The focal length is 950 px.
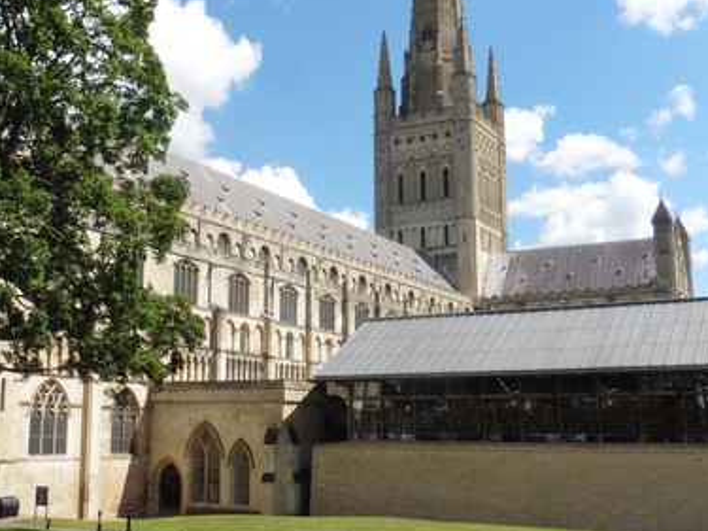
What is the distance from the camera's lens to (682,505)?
3251cm

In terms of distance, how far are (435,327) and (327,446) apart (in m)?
7.16

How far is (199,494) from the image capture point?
42.4m

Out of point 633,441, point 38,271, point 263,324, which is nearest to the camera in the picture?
point 38,271

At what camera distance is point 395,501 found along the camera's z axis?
122ft

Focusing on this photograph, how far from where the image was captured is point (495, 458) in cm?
3555

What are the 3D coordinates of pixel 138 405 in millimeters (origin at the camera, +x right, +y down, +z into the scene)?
(-9901, 6430, 43441)

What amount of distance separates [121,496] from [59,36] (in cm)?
2339

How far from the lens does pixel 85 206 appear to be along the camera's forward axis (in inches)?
1039

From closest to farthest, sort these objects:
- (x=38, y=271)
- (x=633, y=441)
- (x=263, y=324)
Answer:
(x=38, y=271) < (x=633, y=441) < (x=263, y=324)

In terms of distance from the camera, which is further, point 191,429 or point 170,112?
point 191,429

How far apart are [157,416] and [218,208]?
2026 centimetres

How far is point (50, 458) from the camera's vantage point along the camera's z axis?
37640 mm

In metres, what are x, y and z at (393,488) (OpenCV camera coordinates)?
(1.46, 8.51, 37.31)

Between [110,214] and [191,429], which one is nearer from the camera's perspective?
[110,214]

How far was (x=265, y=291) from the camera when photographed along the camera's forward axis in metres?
59.5

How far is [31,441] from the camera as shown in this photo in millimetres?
37038

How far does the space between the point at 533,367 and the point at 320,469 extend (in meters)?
9.62

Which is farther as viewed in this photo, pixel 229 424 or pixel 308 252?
pixel 308 252

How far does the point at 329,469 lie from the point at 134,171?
1627 cm

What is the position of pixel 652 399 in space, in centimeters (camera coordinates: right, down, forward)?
(1037, 465, 3480)

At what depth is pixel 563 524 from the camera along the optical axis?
34.1 metres

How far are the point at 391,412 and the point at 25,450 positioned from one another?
14564 mm
